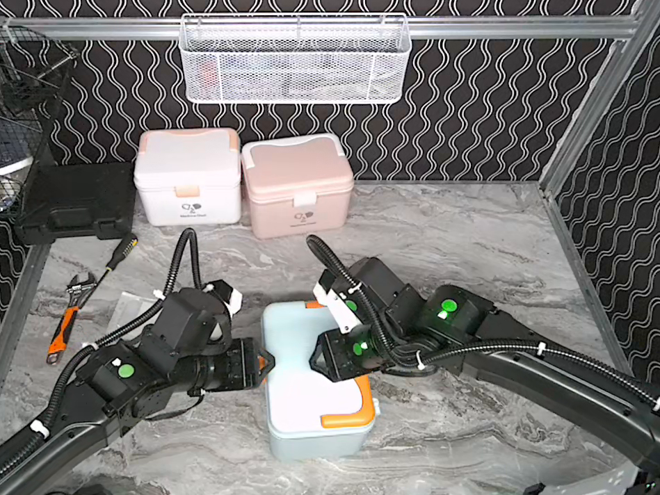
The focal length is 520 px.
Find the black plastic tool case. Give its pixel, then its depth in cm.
(66, 201), 113.2 cm
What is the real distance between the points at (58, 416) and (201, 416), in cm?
42.5
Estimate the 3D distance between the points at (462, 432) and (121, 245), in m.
0.743
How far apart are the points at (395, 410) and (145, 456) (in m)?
0.426
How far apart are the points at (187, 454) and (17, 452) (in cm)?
43.9
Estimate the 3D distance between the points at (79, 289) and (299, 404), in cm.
53.1
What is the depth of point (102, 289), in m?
1.048
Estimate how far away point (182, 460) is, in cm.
84.4
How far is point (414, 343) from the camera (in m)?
0.535
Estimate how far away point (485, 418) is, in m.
0.884
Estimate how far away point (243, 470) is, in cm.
83.3
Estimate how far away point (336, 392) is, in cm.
75.5
